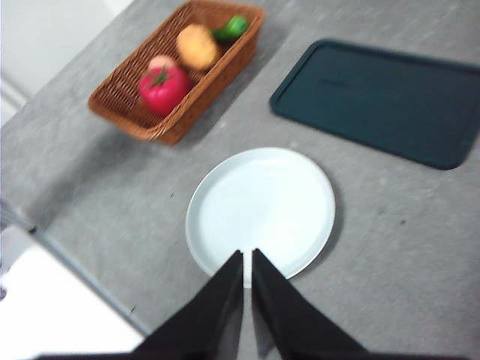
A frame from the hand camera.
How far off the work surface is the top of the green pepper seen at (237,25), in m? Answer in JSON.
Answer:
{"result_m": 0.077}
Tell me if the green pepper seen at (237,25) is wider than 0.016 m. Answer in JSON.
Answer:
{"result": true}
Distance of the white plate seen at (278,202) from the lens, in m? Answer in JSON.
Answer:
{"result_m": 0.419}
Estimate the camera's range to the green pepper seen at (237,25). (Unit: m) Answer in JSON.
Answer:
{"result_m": 0.520}
